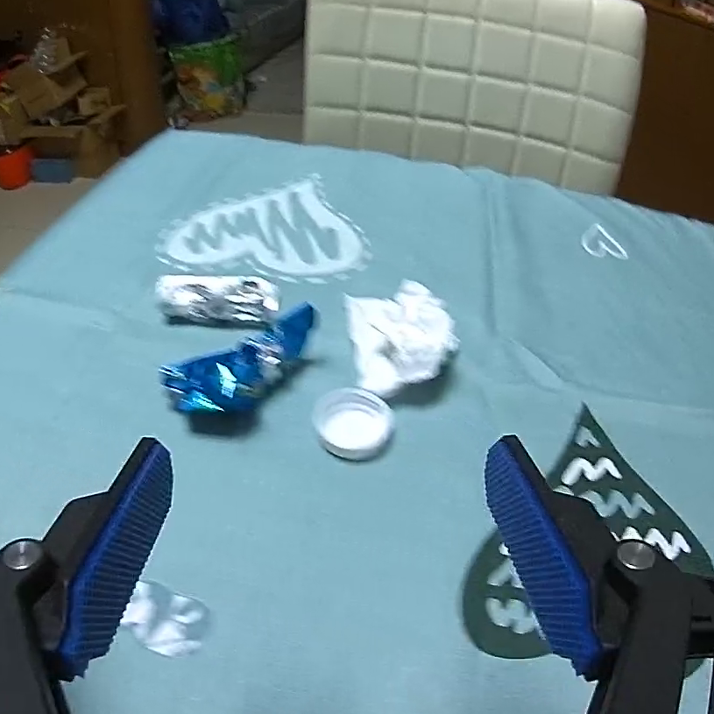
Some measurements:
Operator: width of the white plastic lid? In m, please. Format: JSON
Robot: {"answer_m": 0.043}
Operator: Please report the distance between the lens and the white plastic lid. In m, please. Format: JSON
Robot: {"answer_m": 0.293}
